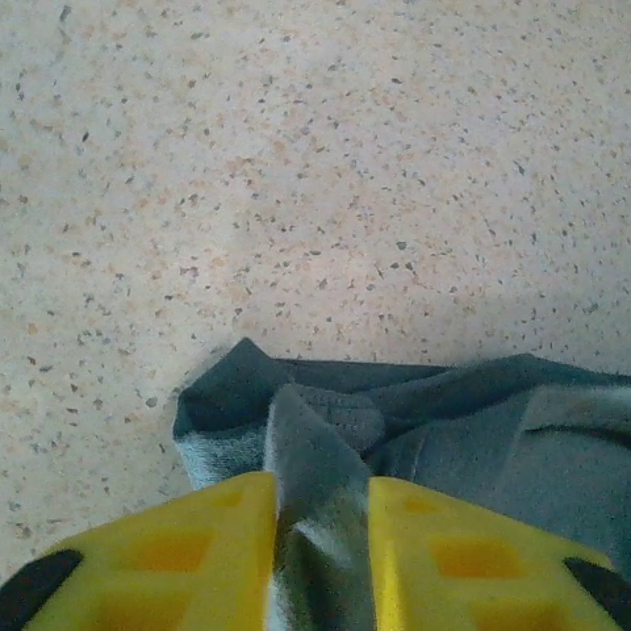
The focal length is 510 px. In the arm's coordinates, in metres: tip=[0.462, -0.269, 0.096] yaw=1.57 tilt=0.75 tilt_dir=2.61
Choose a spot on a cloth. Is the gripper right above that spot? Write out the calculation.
Cloth: at (598, 459)
Going straight down, the gripper lands at: (321, 502)
Error right in the picture ≈ 0.140 m
Error up in the picture ≈ -0.004 m
Picture right, in the arm's axes = (cos(yaw), sin(yaw)) = (cos(1.57), sin(1.57)) = (0.001, 1.000)
Picture up, in the arm's axes = (-sin(yaw), cos(yaw)) = (-1.000, 0.001)
Move = error right * picture right + error up * picture up = 0.140 * (0.001, 1.000) + (-0.004) * (-1.000, 0.001) = (0.004, 0.140) m
Target = tip + move = (0.462, -0.269) + (0.004, 0.140) = (0.466, -0.129) m
Length of the move = sqrt(0.004^2 + 0.140^2) = 0.140 m
Lined up (within 0.02 m)? 0.140 >= 0.02, so no
